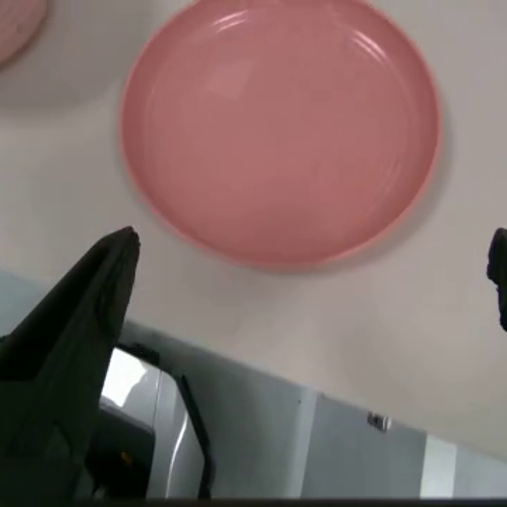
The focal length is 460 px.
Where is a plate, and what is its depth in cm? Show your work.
Location: (280, 134)
Edge pixels: (121, 134), (440, 134)
Size in pixels = 440 - 121 = 319 px
Real size ≈ 16.6 cm
Distance = focal length · real size / size in pixels = 460 · 16.6 / 319 = 23.9 cm
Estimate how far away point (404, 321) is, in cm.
22.8
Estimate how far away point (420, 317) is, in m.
0.23
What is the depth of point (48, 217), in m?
0.24
